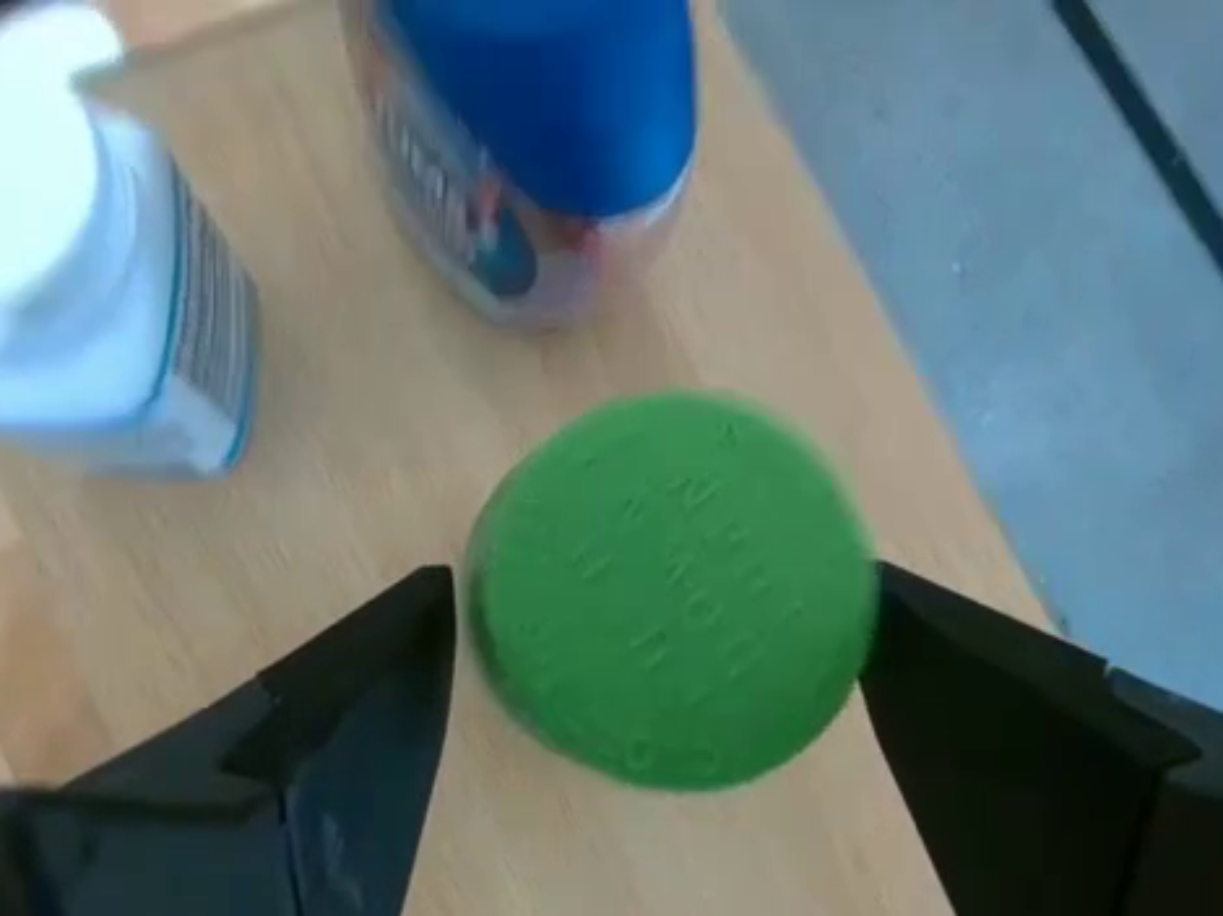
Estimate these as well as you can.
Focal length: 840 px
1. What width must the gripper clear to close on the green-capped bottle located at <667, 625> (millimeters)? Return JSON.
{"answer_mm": 42}
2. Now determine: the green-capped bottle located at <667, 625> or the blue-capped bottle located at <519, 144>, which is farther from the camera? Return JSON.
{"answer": "blue-capped bottle"}
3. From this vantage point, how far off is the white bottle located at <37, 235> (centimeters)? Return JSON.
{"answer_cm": 10.0}
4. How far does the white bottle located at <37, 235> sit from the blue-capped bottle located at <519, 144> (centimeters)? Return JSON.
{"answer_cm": 6.3}
